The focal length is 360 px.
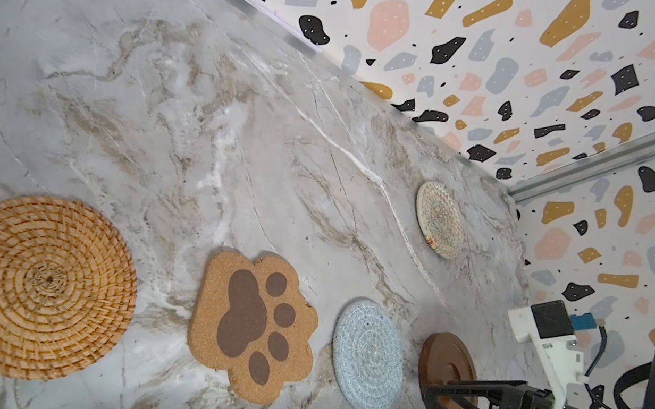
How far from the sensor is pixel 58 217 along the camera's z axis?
204mm

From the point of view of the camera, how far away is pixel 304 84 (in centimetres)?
43.7

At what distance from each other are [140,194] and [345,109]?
296 millimetres

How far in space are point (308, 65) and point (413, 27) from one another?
0.470ft

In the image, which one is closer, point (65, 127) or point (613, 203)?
point (65, 127)

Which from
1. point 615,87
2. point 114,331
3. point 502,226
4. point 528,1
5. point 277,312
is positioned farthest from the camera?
point 502,226

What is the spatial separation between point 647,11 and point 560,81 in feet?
0.326

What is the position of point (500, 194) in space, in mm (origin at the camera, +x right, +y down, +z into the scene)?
(310, -8, 753)

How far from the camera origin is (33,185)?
0.668 feet

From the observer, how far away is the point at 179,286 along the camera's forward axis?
251 mm

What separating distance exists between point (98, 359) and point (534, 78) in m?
0.633

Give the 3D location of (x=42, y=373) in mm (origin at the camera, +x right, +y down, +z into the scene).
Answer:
(-164, 90, 170)

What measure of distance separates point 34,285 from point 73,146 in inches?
3.77

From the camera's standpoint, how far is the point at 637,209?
723 mm

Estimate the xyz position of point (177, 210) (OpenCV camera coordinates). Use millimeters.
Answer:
(-120, 4, 271)

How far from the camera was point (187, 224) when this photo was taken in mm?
273

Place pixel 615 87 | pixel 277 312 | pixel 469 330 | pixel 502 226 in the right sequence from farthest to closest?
pixel 502 226 > pixel 615 87 > pixel 469 330 > pixel 277 312

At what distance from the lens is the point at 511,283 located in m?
0.672

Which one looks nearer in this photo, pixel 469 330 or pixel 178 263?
pixel 178 263

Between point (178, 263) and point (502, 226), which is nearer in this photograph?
point (178, 263)

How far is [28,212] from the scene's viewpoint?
19.3 centimetres

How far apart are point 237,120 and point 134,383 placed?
0.769 ft

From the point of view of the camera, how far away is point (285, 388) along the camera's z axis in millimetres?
289
